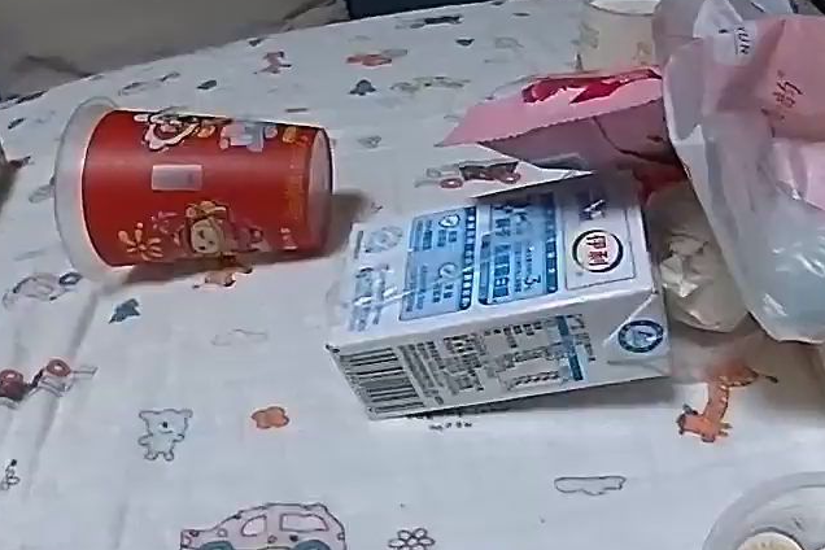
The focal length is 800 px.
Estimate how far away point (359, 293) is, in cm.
26.9
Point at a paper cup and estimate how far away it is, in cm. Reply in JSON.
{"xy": [623, 13], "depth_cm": 35.2}
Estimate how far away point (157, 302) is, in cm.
36.3
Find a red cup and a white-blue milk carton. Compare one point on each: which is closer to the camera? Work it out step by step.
Red cup: at (147, 183), depth ~ 33.7 cm
White-blue milk carton: at (514, 295), depth ~ 24.2 cm
Compare the depths: 24.2 < 33.7
Answer: white-blue milk carton
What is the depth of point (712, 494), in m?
0.236
